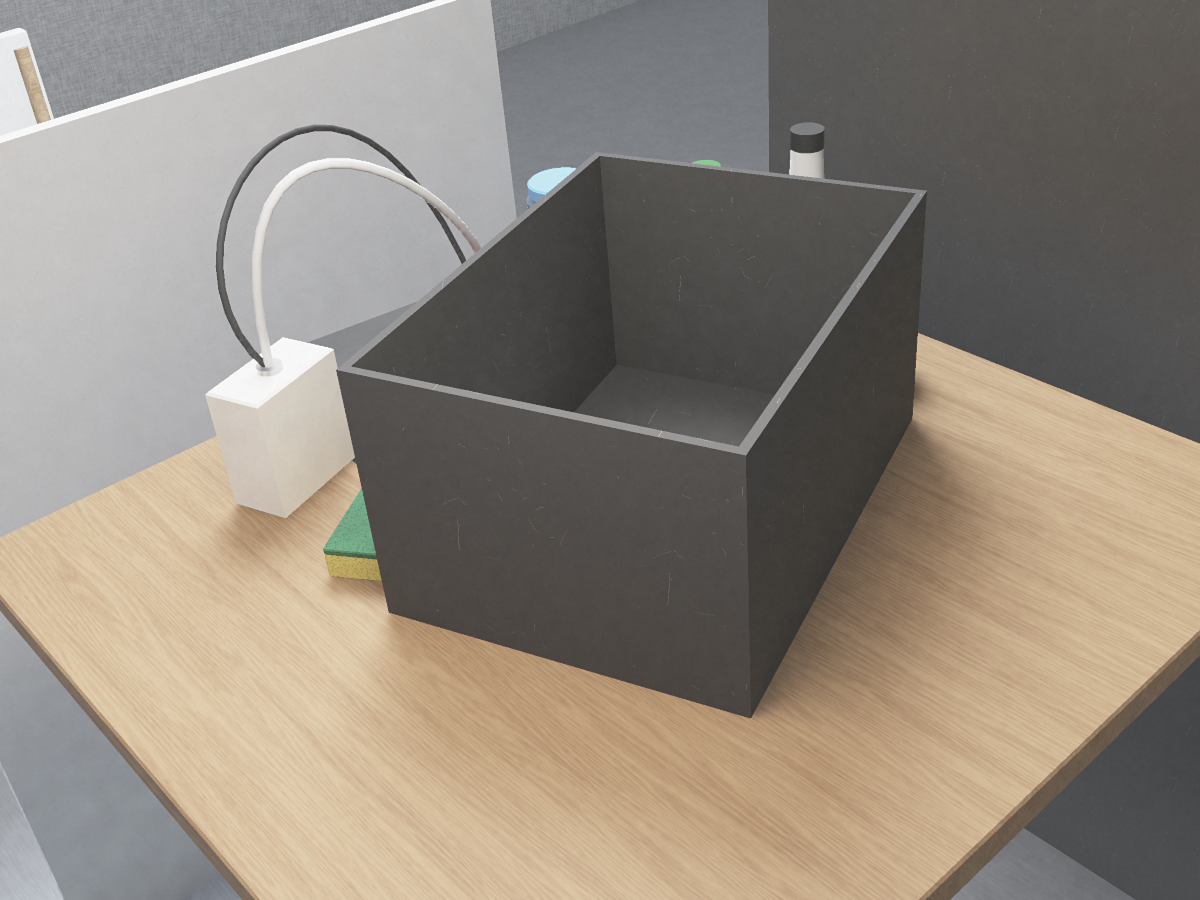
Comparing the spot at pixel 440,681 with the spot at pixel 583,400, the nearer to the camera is the spot at pixel 440,681.
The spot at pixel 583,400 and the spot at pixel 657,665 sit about 392 mm from each other.
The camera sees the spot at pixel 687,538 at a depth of 865 mm.
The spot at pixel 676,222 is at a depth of 1210 mm.
